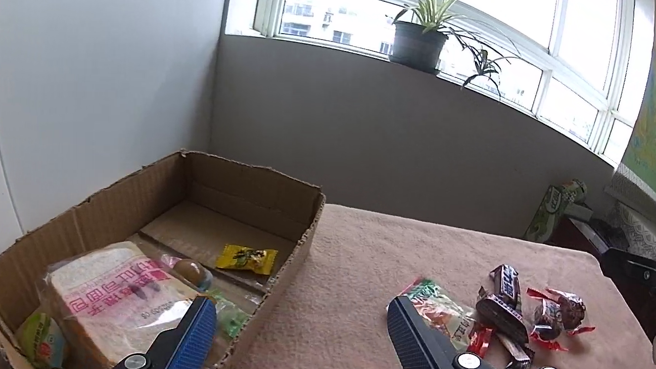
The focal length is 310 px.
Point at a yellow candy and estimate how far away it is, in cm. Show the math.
Location: (246, 258)
Edge pixels: (219, 254), (274, 263)
Size in the image = sqrt((274 - 219)^2 + (263 - 254)^2) = 56 px
Actual size ≈ 4.9 cm
Depth = focal length * actual size / size in the image = 310 * 4.9 / 56 = 27.1 cm
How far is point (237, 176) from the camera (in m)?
0.30
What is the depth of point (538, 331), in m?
0.22
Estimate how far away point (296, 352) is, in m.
0.20
